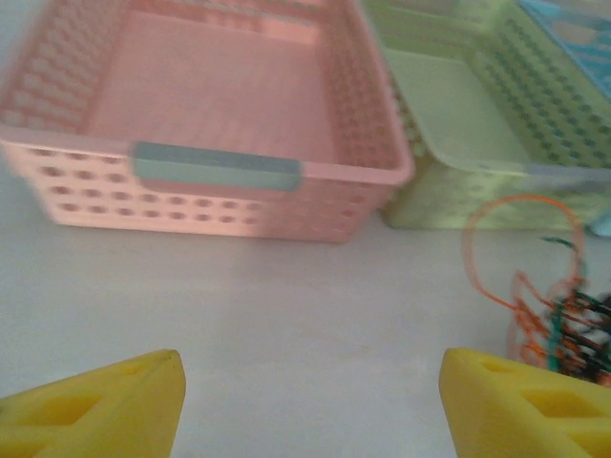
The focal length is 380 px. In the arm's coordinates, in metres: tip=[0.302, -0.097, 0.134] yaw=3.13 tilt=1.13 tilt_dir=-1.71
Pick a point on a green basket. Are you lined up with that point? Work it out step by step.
Green basket: pixel (506, 118)
Going straight down, the gripper lands at: (249, 444)
Offset right in the image ≈ 0.255 m
Offset up in the image ≈ 0.325 m
Image right, in the arm's axes = (cos(yaw), sin(yaw)) = (cos(3.13), sin(3.13)) = (-1.000, 0.012)
Image up, in the arm's axes = (-sin(yaw), cos(yaw)) = (-0.012, -1.000)
Move = offset right × image right + offset up × image up = 0.255 × (-1.000, 0.012) + 0.325 × (-0.012, -1.000) = (-0.259, -0.322) m
Goal = tip + move = (0.302, -0.097) + (-0.259, -0.322) = (0.043, -0.419) m
Distance to move = √((-0.259)² + (-0.322)²) = 0.413 m
Lined up (within 0.02 m)? 0.413 ≥ 0.02, so no
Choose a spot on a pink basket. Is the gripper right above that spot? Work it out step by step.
Pink basket: pixel (221, 116)
Going straight down, the gripper lands at: (249, 444)
Offset right in the image ≈ -0.047 m
Offset up in the image ≈ 0.235 m
Image right, in the arm's axes = (cos(yaw), sin(yaw)) = (cos(3.13), sin(3.13)) = (-1.000, 0.012)
Image up, in the arm's axes = (-sin(yaw), cos(yaw)) = (-0.012, -1.000)
Move = offset right × image right + offset up × image up = -0.047 × (-1.000, 0.012) + 0.235 × (-0.012, -1.000) = (0.044, -0.236) m
Goal = tip + move = (0.302, -0.097) + (0.044, -0.236) = (0.346, -0.333) m
Distance to move = √(0.044² + (-0.236)²) = 0.240 m
Lined up (within 0.02 m)? 0.240 ≥ 0.02, so no
